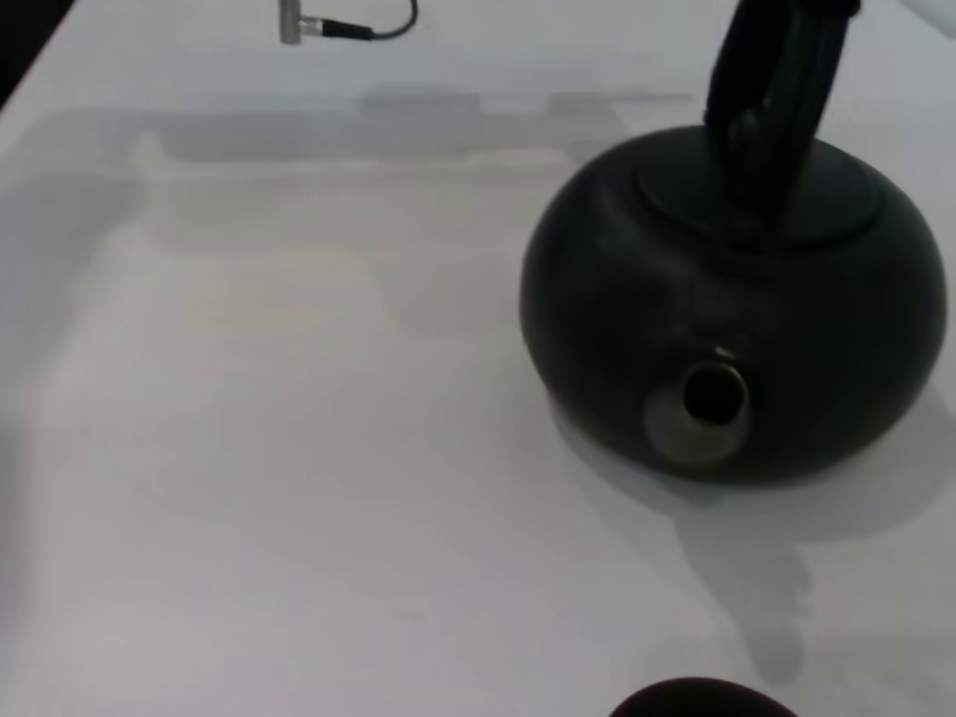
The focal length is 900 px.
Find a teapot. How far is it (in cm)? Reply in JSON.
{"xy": [732, 299], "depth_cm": 24.0}
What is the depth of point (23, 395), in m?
0.324
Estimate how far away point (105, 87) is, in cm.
53.0
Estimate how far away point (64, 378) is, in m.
0.331
